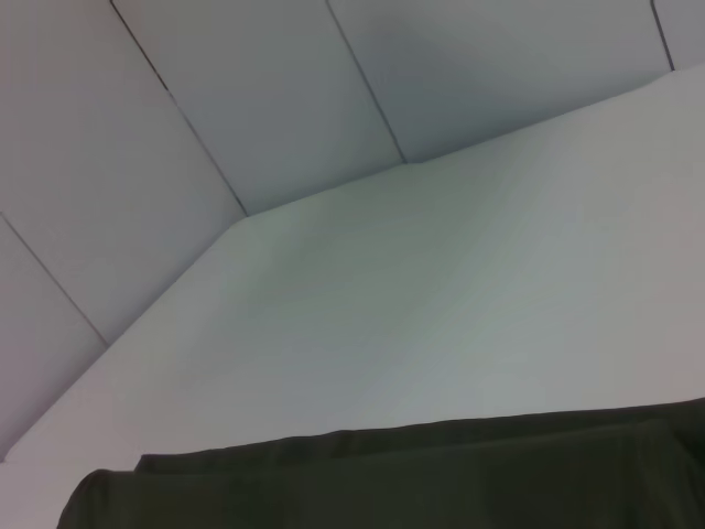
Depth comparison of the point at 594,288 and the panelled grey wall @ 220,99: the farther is the panelled grey wall @ 220,99.
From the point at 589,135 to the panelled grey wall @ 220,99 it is 634 millimeters.
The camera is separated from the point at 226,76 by 1119 millimeters.
